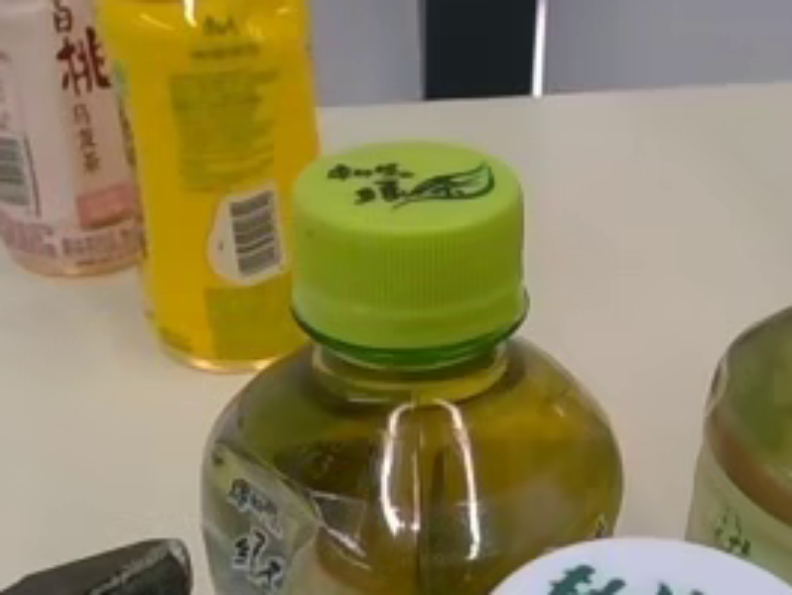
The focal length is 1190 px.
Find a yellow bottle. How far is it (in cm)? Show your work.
Pixel: (206, 19)
Edges: (127, 112), (309, 82)
Size in pixels = sqrt((309 - 127)^2 + (112 - 82)^2) = 184 px
Real size ≈ 5.2 cm
Depth = focal length * real size / size in pixels = 1190 * 5.2 / 184 = 33.6 cm
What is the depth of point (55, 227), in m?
0.413
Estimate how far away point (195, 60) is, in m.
0.322
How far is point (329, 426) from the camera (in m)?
0.154
